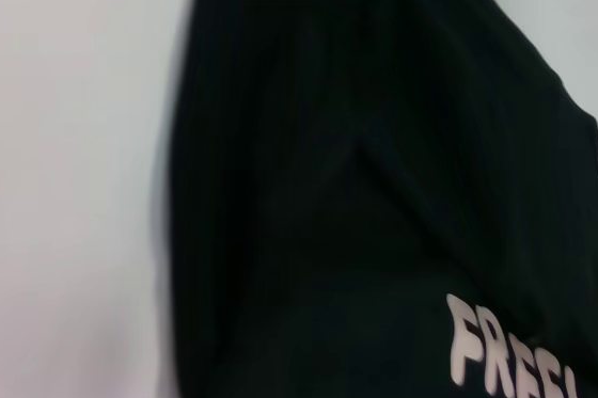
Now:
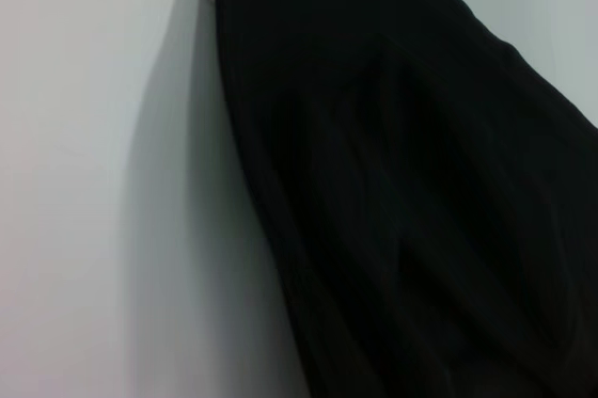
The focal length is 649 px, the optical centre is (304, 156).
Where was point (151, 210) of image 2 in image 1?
[169, 111]
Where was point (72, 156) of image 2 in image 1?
[105, 57]
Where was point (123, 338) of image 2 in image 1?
[148, 216]
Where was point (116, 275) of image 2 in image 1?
[143, 164]
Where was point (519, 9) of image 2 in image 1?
out of view
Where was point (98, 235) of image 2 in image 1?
[128, 128]
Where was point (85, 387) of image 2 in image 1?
[120, 251]
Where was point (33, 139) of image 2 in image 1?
[73, 39]
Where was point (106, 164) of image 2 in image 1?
[132, 67]
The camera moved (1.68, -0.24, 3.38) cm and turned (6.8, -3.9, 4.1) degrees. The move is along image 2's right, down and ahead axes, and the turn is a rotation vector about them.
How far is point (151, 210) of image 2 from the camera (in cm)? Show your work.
Same point in image 1: (169, 111)
Lens distortion: small
Corrected for the turn = (169, 111) rotated by (-6.8, 3.9, -4.1) degrees = (214, 196)
Parallax in x = 214 - 151 = 63 px
Pixels from centre = 214 - 304 = -90 px
Depth = (focal length * move right - pixels from centre * move ahead) / parallax = (649 * 1.68 - (-90) * 3.38) / 63 = (1090.32 - (-304.2)) / 63 = 1394.52 / 63 = 22.1 cm
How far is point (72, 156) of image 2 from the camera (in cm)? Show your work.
Same point in image 1: (105, 57)
Lens distortion: small
Corrected for the turn = (105, 57) rotated by (-6.8, 3.9, -4.1) degrees = (150, 148)
Parallax in x = 150 - 72 = 78 px
Pixels from centre = 150 - 304 = -154 px
Depth = (focal length * move right - pixels from centre * move ahead) / parallax = (649 * 1.68 - (-154) * 3.38) / 78 = (1090.32 - (-520.52)) / 78 = 1610.84 / 78 = 20.7 cm
